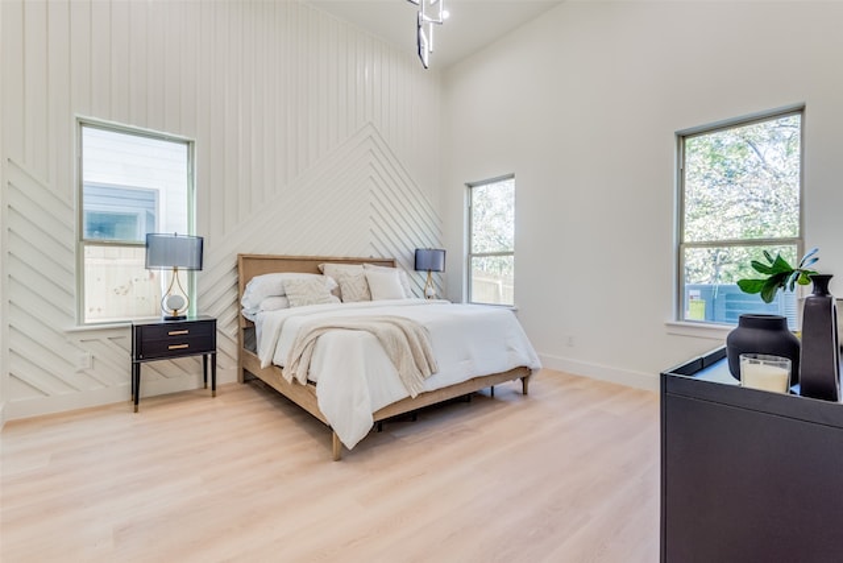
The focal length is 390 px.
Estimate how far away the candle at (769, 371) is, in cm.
98.5
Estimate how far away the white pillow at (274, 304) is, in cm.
355.3
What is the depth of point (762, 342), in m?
1.132
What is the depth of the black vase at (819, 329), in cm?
92.3
